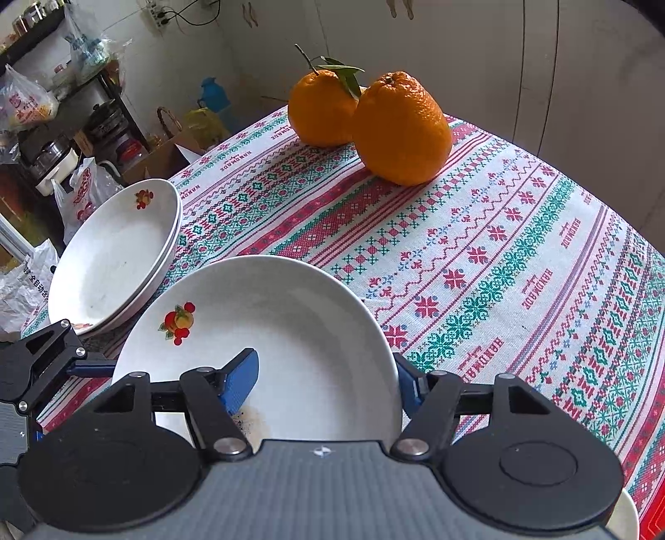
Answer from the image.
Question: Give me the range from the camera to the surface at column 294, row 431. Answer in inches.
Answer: 5.4 in.

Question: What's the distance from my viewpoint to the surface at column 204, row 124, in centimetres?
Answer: 110.3 cm.

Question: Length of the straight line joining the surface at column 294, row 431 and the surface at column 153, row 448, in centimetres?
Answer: 9.8 cm.

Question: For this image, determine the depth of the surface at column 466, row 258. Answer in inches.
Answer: 7.9 in.

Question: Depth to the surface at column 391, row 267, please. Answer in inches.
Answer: 8.2 in.

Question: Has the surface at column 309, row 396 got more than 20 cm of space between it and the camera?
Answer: No.

